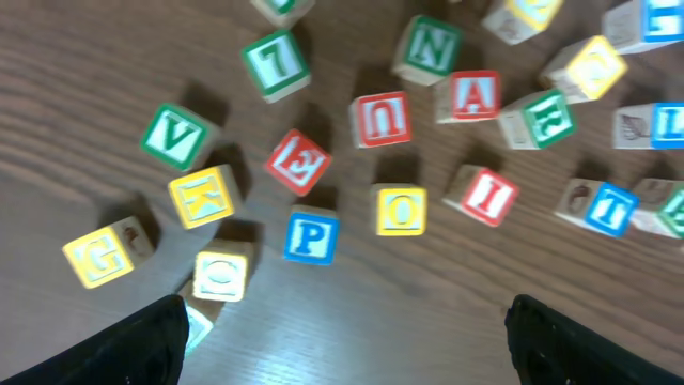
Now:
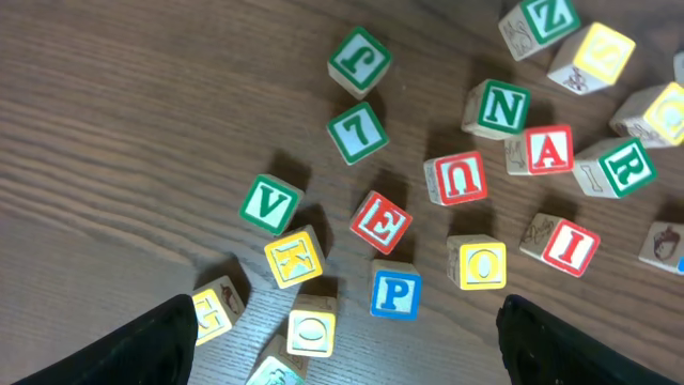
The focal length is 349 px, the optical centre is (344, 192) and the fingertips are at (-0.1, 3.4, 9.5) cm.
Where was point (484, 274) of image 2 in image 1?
[403, 220]
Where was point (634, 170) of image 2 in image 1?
[554, 122]
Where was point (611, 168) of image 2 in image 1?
[533, 119]
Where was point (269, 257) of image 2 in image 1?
[175, 194]
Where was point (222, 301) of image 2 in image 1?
[123, 241]
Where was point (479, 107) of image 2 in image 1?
[407, 44]
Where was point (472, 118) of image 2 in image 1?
[401, 57]
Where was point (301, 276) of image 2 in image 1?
[210, 216]
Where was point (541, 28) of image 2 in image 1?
out of view
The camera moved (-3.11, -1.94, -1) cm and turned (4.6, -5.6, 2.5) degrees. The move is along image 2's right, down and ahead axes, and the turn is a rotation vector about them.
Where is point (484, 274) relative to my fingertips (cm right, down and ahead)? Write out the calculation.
Match in image 1: (403, 220)
Lens distortion: small
With the camera's turn undone = (403, 220) rotated by (-4.6, 5.6, -2.5) degrees = (441, 246)
Parallax in x = 441 − 484 = -43 px
Pixels from centre = 441 − 344 = 97 px
Depth = (focal length × move right − pixels from centre × move ahead) ÷ parallax = (349 × (-3.11) − 97 × (-1)) ÷ (-43) = (-1085.39 − (-97)) ÷ (-43) = -988.39 ÷ (-43) = 23.0 cm
Right of the camera = (x − centre x) × depth ÷ focal length = (484 − 344) × 23.0 ÷ 349 = 9.2 cm
Down from the camera = (y − centre y) × depth ÷ focal length = (274 − 192) × 23.0 ÷ 349 = 5.4 cm
From the fingertips = (right, down, depth) − fingertips = (9.2, 5.4, 23.0) − (-0.1, 3.4, 9.5) = (9.3, 2.0, 13.5) cm
Would closing now pinch that exact spot? no
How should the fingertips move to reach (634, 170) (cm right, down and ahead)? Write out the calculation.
Match in image 1: (554, 122)
Lens distortion: small
With the camera's turn undone = (554, 122) rotated by (-4.6, 5.6, -2.5) degrees = (597, 137)
Parallax in x = 597 − 634 = -37 px
Pixels from centre = 597 − 344 = 253 px
Depth = (focal length × move right − pixels from centre × move ahead) ÷ parallax = (349 × (-3.11) − 253 × (-1)) ÷ (-37) = (-1085.39 − (-253)) ÷ (-37) = -832.39 ÷ (-37) = 22.5 cm
Right of the camera ≈ 19.0 cm
Down from the camera ≈ -1.5 cm
From the fingertips = (right, down, depth) − fingertips = (19.0, -1.5, 22.5) − (-0.1, 3.4, 9.5) = (19.1, -4.9, 13.0) cm
Would closing now pinch that exact spot? no
